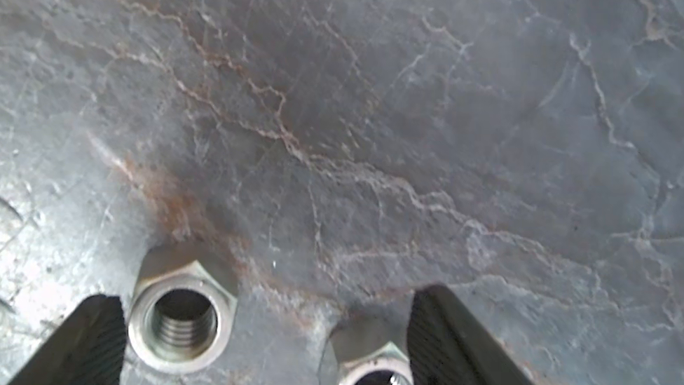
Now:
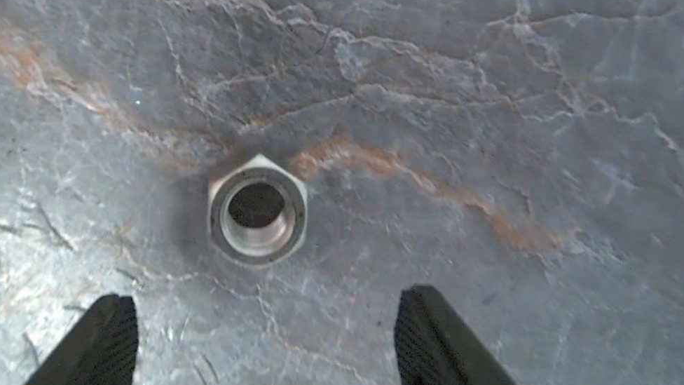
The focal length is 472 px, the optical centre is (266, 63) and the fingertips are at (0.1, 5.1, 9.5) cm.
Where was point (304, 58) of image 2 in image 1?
[437, 242]
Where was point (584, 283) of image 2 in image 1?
out of view
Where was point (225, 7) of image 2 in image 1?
[373, 185]
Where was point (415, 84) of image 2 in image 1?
[534, 281]
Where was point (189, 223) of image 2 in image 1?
[300, 378]
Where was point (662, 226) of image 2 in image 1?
out of view
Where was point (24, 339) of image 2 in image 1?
out of view
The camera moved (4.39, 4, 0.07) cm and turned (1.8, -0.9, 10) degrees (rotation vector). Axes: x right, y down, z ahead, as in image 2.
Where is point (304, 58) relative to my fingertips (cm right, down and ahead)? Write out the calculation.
Same point in image 1: (437, 242)
Lens distortion: small
With the camera's turn undone = (437, 242) rotated by (-1.8, 0.9, -10) degrees = (478, 226)
Parallax in x = 478 - 304 = 174 px
Pixels from centre = 478 - 266 = 212 px
Depth = (focal length * move right - pixels from centre * move ahead) / parallax = (472 * 4.39 - 212 * 0.07) / 174 = (2072.08 - 14.84) / 174 = 2057.24 / 174 = 11.8 cm
Right of the camera = (x - centre x) * depth / focal length = (304 - 266) * 11.8 / 472 = 1.0 cm
Down from the camera = (y - centre y) * depth / focal length = (58 - 63) * 11.8 / 472 = -0.1 cm
Offset = (right, down, depth) - fingertips = (1.0, -0.1, 11.8) - (0.1, 5.1, 9.5) = (0.9, -5.2, 2.3) cm
Would the fingertips close on that exact spot? no
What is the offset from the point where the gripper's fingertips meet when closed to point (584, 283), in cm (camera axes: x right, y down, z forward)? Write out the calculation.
Same point in image 1: out of view, so can't triangulate
Depth by eye ~ 13.4 cm
Right of the camera ~ 9.1 cm
Down from the camera ~ 5.8 cm
Offset = (right, down, depth) - fingertips = (9.1, 5.8, 13.4) - (0.1, 5.1, 9.5) = (9.0, 0.7, 3.9) cm
Would the fingertips close on that exact spot? no
